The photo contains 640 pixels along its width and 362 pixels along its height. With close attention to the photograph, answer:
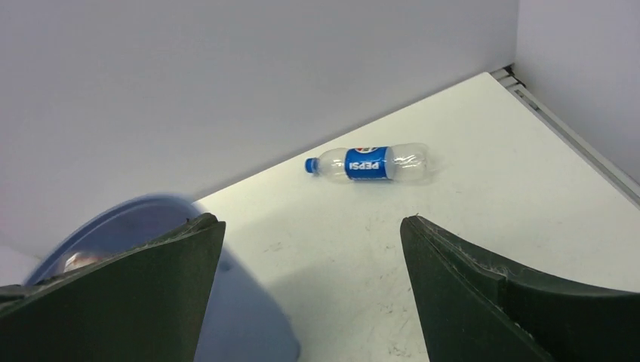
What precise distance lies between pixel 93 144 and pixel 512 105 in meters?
0.783

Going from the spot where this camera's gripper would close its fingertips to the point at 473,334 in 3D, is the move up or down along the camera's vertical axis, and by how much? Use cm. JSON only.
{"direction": "down", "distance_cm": 2.1}

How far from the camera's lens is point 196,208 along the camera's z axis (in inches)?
14.59

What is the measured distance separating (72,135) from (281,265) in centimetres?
45.3

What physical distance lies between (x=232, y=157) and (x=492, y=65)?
1.875 ft

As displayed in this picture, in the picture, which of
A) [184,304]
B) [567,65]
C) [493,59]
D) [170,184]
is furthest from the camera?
[170,184]

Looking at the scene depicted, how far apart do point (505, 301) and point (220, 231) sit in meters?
0.116

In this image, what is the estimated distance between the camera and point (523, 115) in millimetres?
567

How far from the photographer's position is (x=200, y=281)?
0.396ft

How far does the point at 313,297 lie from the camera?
1.696 ft

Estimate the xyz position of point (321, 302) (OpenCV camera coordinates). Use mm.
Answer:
(7, 188, 507)

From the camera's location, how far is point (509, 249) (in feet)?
1.468

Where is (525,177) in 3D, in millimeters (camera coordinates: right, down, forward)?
(320, -5, 499)

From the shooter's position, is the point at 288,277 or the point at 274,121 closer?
the point at 288,277

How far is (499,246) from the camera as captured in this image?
45.5cm

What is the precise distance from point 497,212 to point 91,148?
726 millimetres

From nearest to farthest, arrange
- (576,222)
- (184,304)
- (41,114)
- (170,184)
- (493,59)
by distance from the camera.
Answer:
(184,304)
(576,222)
(41,114)
(493,59)
(170,184)

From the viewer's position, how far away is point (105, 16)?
1.541ft

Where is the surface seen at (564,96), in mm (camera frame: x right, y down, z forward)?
(420, -142, 550)

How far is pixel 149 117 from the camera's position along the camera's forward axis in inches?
23.73

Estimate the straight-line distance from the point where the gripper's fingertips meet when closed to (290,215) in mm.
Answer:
491

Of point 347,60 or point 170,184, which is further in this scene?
point 170,184

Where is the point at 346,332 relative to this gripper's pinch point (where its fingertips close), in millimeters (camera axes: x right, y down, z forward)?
(45, 198, 316)

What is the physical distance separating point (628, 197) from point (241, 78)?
608 millimetres

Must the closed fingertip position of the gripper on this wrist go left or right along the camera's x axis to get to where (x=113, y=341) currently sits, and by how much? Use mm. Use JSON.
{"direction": "left", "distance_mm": 41}

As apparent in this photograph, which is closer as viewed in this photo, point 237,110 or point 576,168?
point 576,168

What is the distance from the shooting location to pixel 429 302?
114mm
